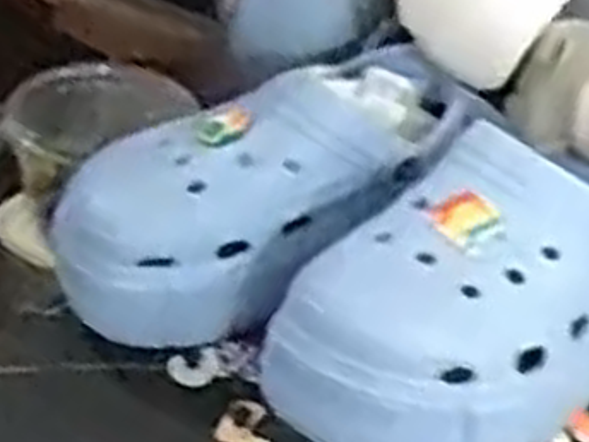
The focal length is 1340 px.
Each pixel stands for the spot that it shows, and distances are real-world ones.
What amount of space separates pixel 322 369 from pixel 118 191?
151mm

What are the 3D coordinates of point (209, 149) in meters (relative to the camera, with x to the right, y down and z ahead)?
(-0.041, -0.035, 0.654)

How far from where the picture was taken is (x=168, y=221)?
636 millimetres

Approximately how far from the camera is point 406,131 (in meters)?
0.67

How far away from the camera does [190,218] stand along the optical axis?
0.64 meters

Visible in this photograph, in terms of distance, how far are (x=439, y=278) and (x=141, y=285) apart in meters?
0.14

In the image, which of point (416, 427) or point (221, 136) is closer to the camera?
point (416, 427)

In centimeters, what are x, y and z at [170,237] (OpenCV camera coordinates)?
(-5.9, 0.8, 63.4)

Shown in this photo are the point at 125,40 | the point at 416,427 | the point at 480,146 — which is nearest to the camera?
the point at 416,427

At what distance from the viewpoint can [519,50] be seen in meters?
0.70

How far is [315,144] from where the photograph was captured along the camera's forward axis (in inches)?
25.50

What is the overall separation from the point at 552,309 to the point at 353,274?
0.09 metres

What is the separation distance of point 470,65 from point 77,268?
0.761 feet

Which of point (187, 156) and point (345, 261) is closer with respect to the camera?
point (345, 261)

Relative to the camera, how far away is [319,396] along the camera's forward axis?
0.56m

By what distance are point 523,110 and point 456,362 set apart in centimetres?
24.7

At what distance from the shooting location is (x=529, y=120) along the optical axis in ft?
2.46

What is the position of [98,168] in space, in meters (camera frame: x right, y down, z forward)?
(-0.096, -0.026, 0.652)

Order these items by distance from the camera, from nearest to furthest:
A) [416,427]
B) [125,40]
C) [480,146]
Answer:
[416,427] → [480,146] → [125,40]

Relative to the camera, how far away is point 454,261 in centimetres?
57.9

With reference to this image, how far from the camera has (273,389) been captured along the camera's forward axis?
1.867 feet

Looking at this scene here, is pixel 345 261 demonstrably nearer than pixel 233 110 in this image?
Yes

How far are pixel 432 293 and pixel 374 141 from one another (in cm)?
11.4
